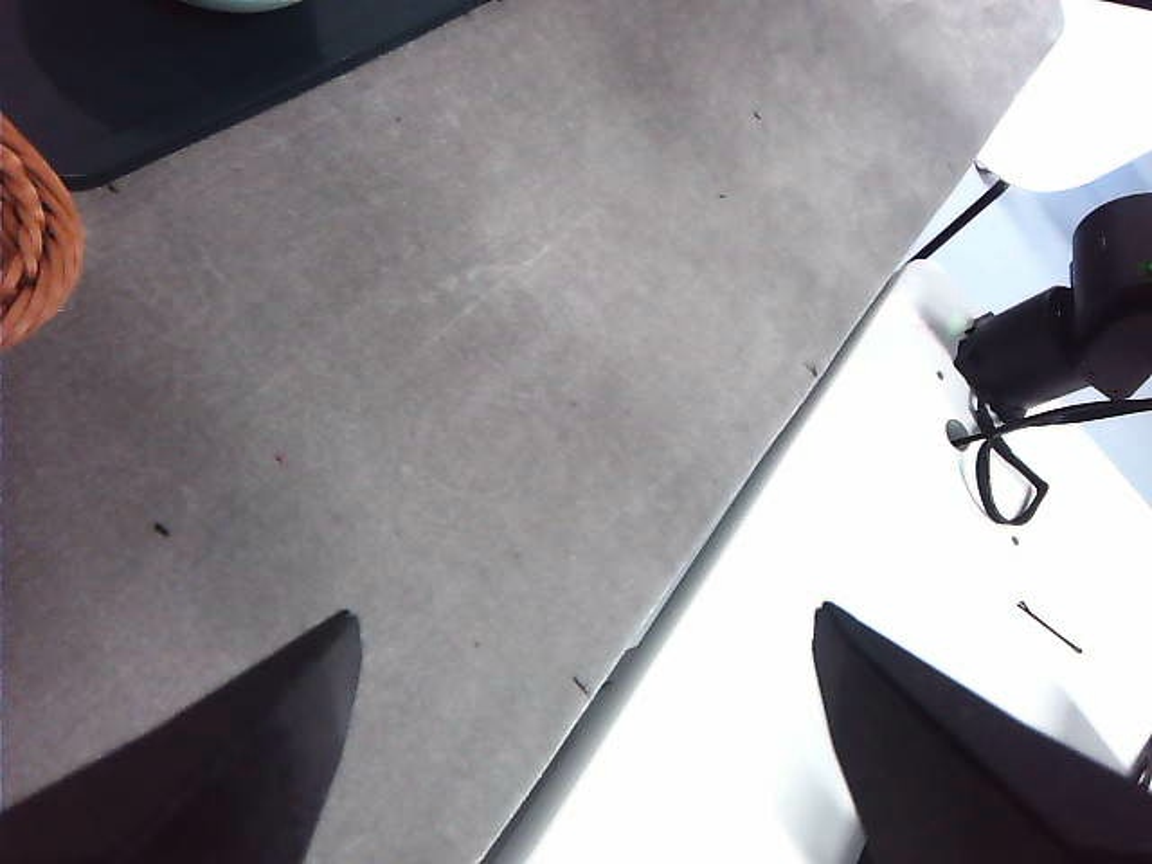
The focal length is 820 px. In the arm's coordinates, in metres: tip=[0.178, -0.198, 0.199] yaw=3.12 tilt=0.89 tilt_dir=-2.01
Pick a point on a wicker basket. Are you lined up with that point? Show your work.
Wicker basket: pixel (42, 233)
Going straight down, the gripper lands at: (351, 728)
Offset right in the picture ≈ -0.107 m
Offset up in the picture ≈ 0.112 m
Picture right, in the arm's axes = (cos(yaw), sin(yaw)) = (cos(3.12), sin(3.12)) = (-1.000, 0.022)
Picture up, in the arm's axes = (-sin(yaw), cos(yaw)) = (-0.022, -1.000)
Move = offset right × picture right + offset up × picture up = -0.107 × (-1.000, 0.022) + 0.112 × (-0.022, -1.000) = (0.105, -0.114) m
Goal = tip + move = (0.178, -0.198) + (0.105, -0.114) = (0.283, -0.312) m
Distance to move = √(0.105² + (-0.114)²) = 0.155 m
Lined up (within 0.02 m)? 0.155 ≥ 0.02, so no
